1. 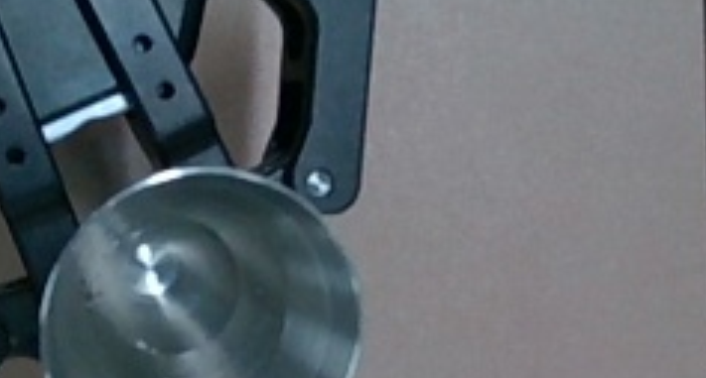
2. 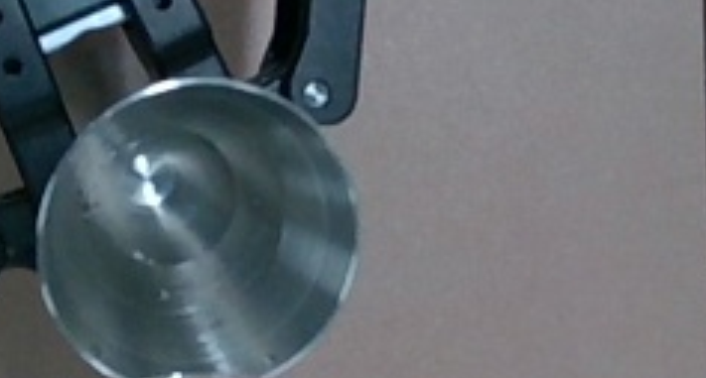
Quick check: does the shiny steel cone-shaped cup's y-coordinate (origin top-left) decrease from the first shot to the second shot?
Yes.
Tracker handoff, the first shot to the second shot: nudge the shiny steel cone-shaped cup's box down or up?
Up.
